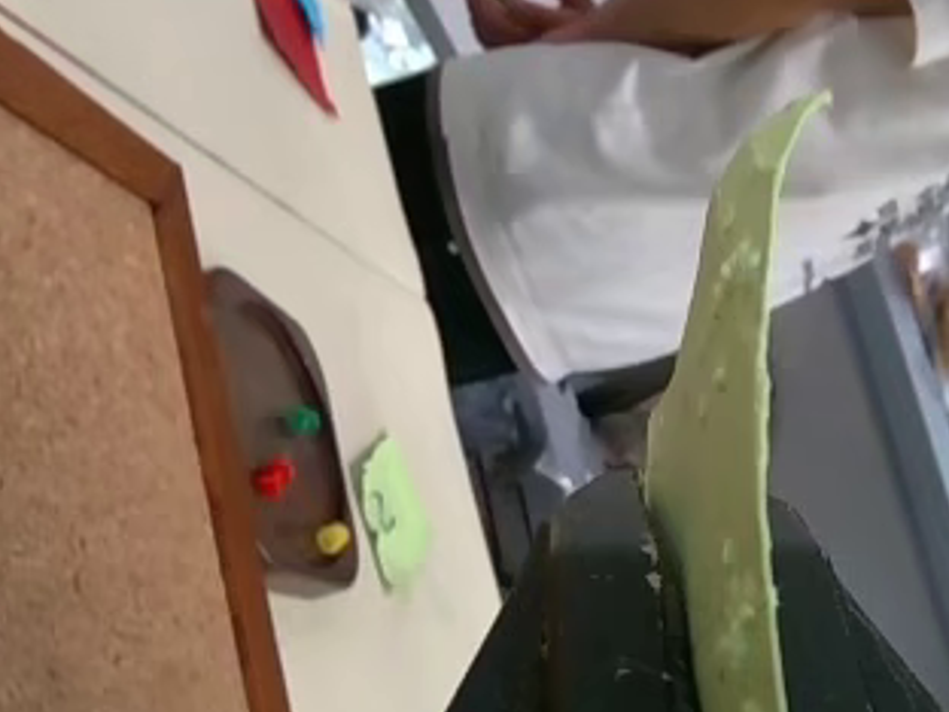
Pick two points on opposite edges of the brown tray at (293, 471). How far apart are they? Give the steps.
Real size ≈ 9.2 cm
Edges: (255, 288), (319, 591)
Apparent size = sqrt((319 - 255)^2 + (591 - 288)^2) = 310 px
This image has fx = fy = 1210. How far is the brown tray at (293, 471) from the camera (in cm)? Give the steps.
Distance from the camera = focal length * real size / apparent size = 1210 * 9.2 / 310 = 35.9 cm
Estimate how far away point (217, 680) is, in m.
0.261
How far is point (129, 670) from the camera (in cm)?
22.5
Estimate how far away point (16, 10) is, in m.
0.273
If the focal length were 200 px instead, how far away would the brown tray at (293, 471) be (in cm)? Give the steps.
Distance from the camera = focal length * real size / apparent size = 200 * 9.2 / 310 = 5.9 cm
